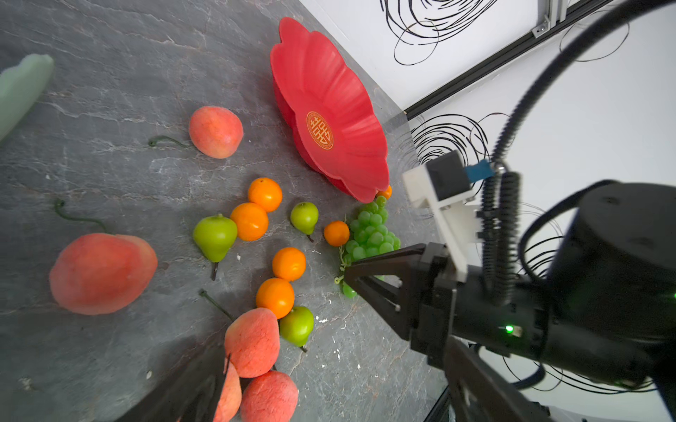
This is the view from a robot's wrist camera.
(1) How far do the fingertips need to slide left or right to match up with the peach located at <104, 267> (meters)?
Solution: Left by 0.114 meters
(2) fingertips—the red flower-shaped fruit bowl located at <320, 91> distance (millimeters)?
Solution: 390 millimeters
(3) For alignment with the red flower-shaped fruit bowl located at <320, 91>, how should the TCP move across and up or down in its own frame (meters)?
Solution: Left by 0.021 meters, up by 0.082 meters
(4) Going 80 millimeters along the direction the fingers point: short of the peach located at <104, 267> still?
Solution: No
